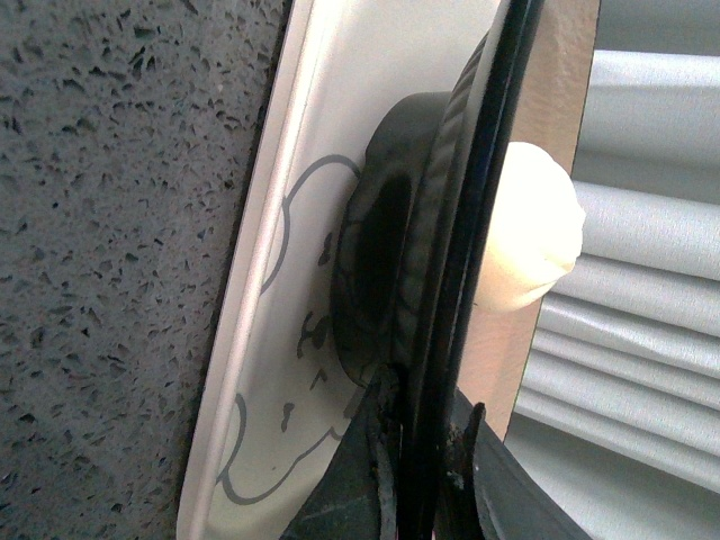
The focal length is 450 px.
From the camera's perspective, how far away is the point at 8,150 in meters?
0.065

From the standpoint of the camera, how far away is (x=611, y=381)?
0.361 metres

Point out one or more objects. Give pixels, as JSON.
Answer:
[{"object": "bun", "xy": [534, 225]}]

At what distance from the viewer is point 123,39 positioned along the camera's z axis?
0.073 m

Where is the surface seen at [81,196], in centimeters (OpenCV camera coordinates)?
(-4.8, -1.4, 7.6)

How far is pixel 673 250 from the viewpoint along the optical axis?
333mm

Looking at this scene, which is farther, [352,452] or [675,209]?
[675,209]

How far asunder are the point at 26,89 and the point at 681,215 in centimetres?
39.9

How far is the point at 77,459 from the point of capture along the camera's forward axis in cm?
8.8

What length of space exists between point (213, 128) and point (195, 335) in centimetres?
4.7

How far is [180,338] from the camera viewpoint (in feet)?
0.336

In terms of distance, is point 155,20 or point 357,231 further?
point 357,231

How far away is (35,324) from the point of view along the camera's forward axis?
0.075 metres

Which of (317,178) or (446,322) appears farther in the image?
(317,178)

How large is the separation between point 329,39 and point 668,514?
437mm

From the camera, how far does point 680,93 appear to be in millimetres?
327

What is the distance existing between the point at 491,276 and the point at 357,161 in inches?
2.01

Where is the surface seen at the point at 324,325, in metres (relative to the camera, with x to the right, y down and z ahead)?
(-0.011, 0.016, 0.144)
